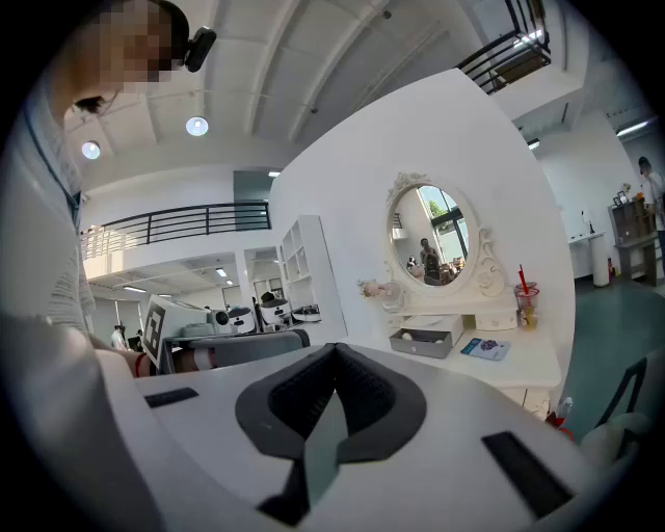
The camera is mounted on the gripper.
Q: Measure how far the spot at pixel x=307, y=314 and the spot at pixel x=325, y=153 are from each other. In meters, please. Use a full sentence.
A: The Euclidean distance from the spot at pixel x=307, y=314 to the spot at pixel x=325, y=153 measures 1.72 m.
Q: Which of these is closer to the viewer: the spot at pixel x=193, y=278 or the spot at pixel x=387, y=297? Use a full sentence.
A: The nearer to the camera, of the spot at pixel x=193, y=278 and the spot at pixel x=387, y=297, is the spot at pixel x=387, y=297.
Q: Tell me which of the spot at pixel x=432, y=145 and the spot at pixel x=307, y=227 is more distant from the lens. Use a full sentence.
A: Comparing how far the spot at pixel x=432, y=145 and the spot at pixel x=307, y=227 are from the camera, the farther is the spot at pixel x=307, y=227.
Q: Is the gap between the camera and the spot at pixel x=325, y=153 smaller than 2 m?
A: yes
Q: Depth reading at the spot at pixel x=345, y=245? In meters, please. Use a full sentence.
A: The estimated depth of the spot at pixel x=345, y=245 from the camera is 1.42 m.
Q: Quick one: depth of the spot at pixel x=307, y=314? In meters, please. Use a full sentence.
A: The estimated depth of the spot at pixel x=307, y=314 from the camera is 1.57 m.
